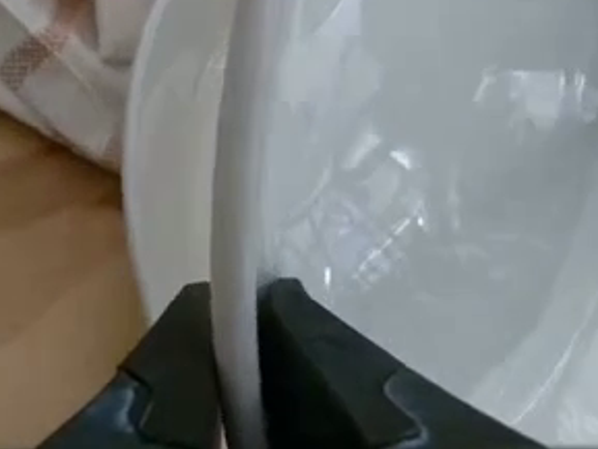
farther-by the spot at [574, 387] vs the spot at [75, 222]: 7.0 centimetres
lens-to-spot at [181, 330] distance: 8.4 centimetres
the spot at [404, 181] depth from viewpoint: 16.9 centimetres
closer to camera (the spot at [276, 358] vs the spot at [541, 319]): the spot at [276, 358]
